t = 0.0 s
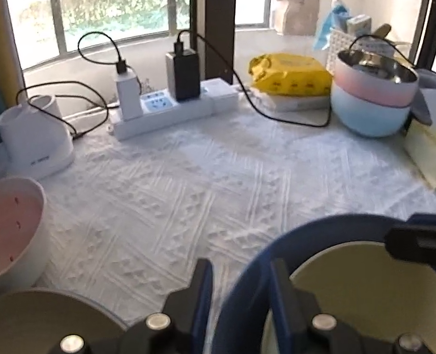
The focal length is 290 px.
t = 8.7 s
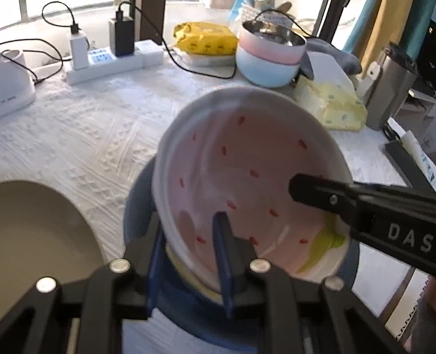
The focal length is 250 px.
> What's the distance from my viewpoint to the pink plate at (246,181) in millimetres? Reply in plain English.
Its depth is about 177 mm.
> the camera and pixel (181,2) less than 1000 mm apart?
no
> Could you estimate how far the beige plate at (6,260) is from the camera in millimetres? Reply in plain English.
It's 152 mm away.
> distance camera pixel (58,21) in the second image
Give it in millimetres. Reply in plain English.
Estimated at 1257 mm.
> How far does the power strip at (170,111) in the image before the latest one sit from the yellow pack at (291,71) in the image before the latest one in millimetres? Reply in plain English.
It comes to 184 mm.
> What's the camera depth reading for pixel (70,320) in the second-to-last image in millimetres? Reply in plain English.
It's roughly 157 mm from the lens.
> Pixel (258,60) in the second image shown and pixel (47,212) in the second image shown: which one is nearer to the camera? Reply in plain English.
Pixel (47,212) in the second image shown is nearer.
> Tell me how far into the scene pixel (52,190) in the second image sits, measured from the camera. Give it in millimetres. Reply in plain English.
169 mm from the camera.
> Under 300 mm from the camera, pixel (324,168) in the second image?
yes
